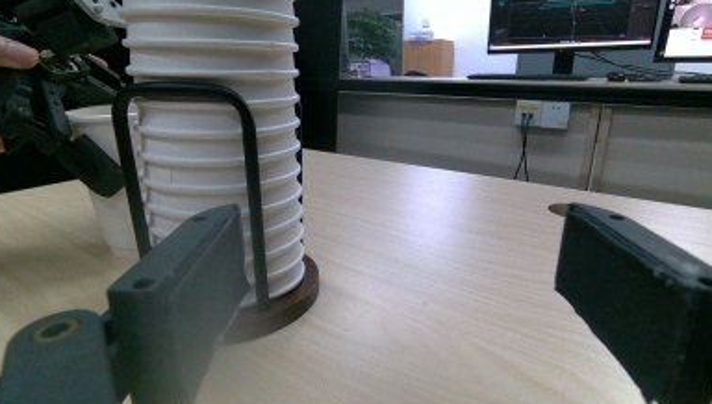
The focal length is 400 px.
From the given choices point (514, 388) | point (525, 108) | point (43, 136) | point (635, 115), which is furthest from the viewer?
point (525, 108)

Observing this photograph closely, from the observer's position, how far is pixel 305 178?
527mm

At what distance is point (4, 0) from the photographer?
256mm

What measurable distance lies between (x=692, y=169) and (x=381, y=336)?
136.3 cm

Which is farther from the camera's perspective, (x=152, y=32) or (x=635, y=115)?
(x=635, y=115)

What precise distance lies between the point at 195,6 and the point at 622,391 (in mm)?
249

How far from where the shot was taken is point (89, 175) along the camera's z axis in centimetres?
26.5

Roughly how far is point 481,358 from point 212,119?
0.172 metres

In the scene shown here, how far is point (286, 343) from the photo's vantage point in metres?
0.210

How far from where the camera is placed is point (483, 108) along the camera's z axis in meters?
1.475

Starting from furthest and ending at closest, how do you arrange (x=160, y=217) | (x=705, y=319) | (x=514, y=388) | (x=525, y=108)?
1. (x=525, y=108)
2. (x=160, y=217)
3. (x=514, y=388)
4. (x=705, y=319)

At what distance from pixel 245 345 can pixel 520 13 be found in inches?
71.11

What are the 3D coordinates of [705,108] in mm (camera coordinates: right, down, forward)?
(941, -252, 1050)

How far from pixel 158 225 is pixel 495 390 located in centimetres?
18.0

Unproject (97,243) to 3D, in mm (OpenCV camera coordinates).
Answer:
(-214, 35, 338)

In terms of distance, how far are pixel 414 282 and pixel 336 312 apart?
6.0 cm

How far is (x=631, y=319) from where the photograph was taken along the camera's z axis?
73mm

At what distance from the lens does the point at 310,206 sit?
421 millimetres

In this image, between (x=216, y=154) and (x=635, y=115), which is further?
(x=635, y=115)

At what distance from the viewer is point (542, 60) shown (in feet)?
5.949

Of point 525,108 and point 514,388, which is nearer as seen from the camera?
point 514,388

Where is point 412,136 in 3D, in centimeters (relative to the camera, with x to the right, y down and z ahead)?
(23.6, -27.3, 166.9)

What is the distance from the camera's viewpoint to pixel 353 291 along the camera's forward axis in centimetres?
25.9
